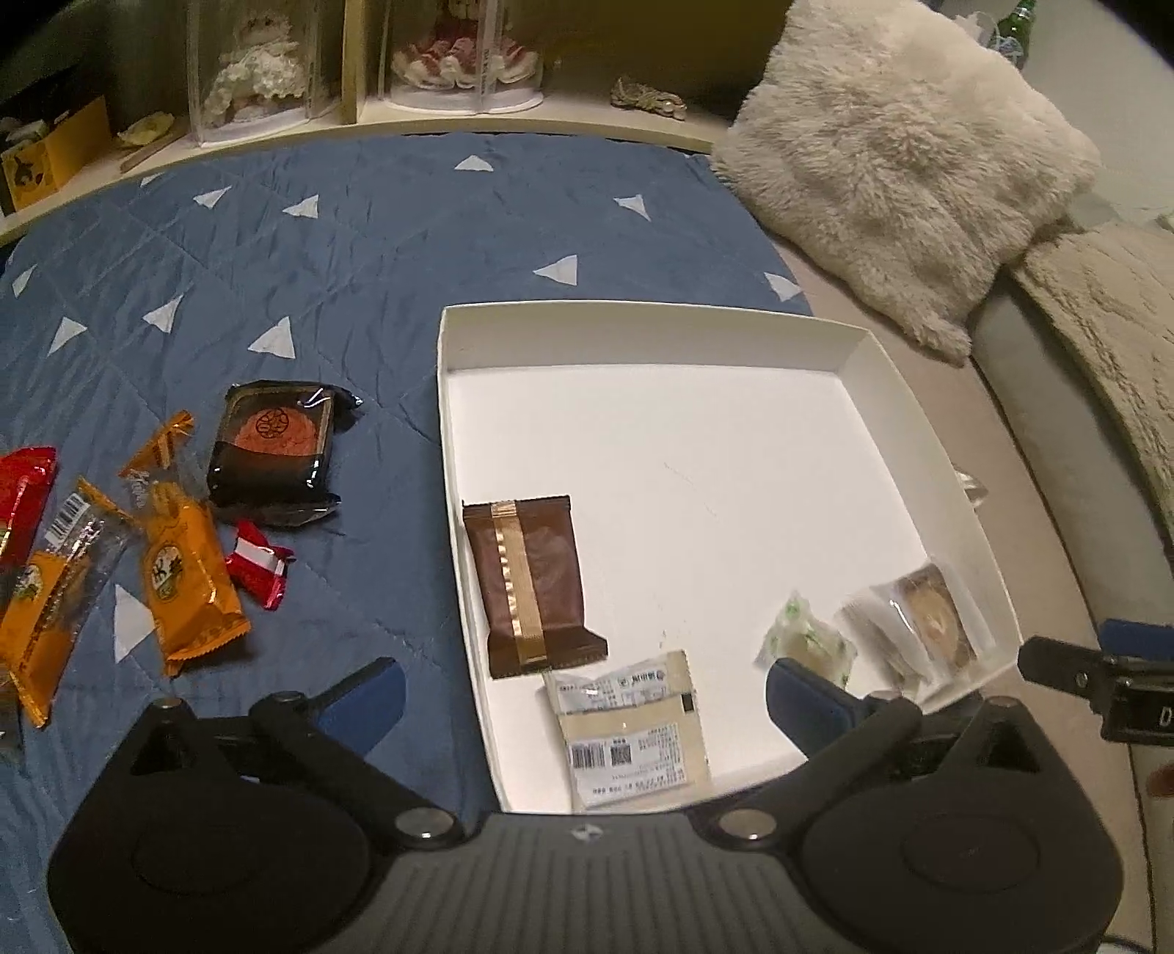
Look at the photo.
the green-and-white candy at (808, 643) camera depth - 27 cm.
the brown packet at (533, 584) physical width - 5 cm.
the fluffy cream pillow at (903, 162) or the brown packet at (533, 584) farther away - The fluffy cream pillow.
range to the beige barcode packet at (632, 727) - 24 cm.
spatial distance the blue quilt at (294, 243) to the small red candy at (257, 562) - 27 cm.
